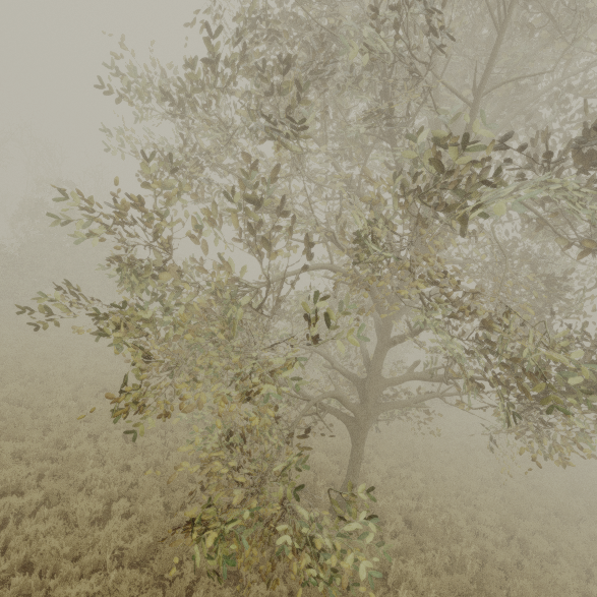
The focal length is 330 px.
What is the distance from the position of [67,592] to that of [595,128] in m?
9.63

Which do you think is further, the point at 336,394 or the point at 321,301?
the point at 336,394

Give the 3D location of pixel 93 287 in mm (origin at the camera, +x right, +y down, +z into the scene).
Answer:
(-12916, -651, 21017)

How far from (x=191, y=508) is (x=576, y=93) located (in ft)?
42.6

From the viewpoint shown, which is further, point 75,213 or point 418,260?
point 75,213

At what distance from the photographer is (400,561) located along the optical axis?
24.8 feet

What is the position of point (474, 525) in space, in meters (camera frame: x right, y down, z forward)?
(5.74, 7.41, 10.20)

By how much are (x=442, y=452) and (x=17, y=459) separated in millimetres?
16144

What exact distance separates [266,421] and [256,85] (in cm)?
447

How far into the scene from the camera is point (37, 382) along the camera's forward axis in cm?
1242

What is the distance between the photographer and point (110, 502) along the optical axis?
7.99m

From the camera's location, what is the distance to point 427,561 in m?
7.61

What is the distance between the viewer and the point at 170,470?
8.73 metres

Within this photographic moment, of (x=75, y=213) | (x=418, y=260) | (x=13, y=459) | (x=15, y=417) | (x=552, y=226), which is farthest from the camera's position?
(x=75, y=213)

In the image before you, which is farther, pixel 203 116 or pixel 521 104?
pixel 521 104

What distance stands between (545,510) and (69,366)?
66.1 ft

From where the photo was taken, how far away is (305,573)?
434cm

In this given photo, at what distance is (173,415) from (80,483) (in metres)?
3.99

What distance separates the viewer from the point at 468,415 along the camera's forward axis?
70.2 ft

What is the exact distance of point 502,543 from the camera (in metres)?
9.82

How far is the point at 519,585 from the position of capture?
7.68m

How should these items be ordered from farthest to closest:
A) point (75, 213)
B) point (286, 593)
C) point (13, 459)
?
1. point (75, 213)
2. point (13, 459)
3. point (286, 593)

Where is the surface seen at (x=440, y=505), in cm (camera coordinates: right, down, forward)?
(488, 712, 1077)
